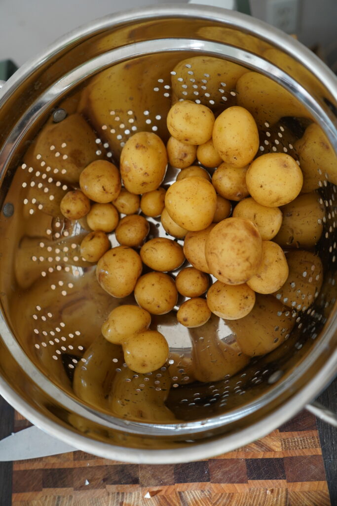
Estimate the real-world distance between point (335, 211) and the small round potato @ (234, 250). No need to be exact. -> 0.08 meters
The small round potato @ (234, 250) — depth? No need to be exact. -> 0.39 meters
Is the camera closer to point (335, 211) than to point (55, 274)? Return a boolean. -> true
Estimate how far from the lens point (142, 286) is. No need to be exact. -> 0.46 meters
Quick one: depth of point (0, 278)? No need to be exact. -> 0.44 meters
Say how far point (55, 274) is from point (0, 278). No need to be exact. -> 0.05 meters
